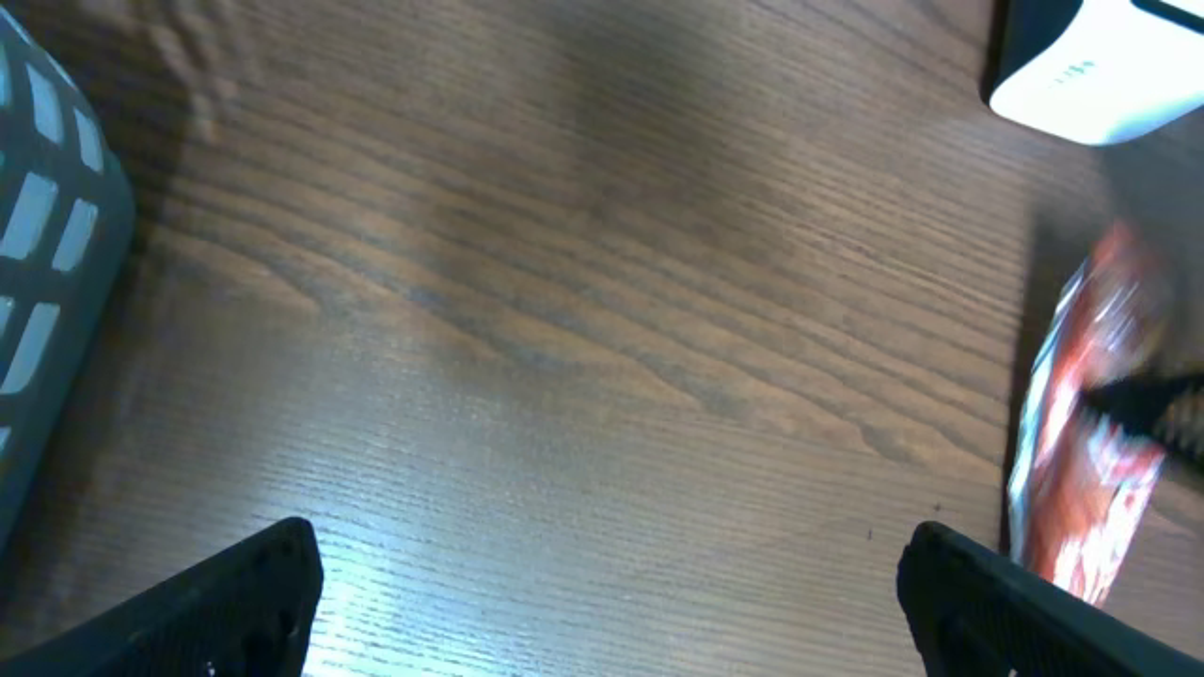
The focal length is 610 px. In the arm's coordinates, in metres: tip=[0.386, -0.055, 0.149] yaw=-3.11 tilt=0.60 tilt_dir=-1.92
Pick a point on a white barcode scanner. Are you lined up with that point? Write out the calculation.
White barcode scanner: at (1101, 57)
Going straight down, the gripper lands at: (509, 457)
Offset right in the picture: about 0.251 m
Offset up in the picture: about 0.177 m
Picture right, in the arm's axes = (cos(yaw), sin(yaw)) = (cos(-3.11), sin(-3.11)) = (-1.000, -0.032)
Picture up, in the arm's axes = (-sin(yaw), cos(yaw)) = (0.032, -1.000)
Move = offset right * picture right + offset up * picture up = 0.251 * (-1.000, -0.032) + 0.177 * (0.032, -1.000) = (-0.245, -0.185) m
Target = tip + move = (0.386, -0.055) + (-0.245, -0.185) = (0.141, -0.240) m
Distance to move = sqrt((-0.245)^2 + (-0.185)^2) = 0.307 m
Lined up (within 0.02 m)? 0.307 >= 0.02, so no
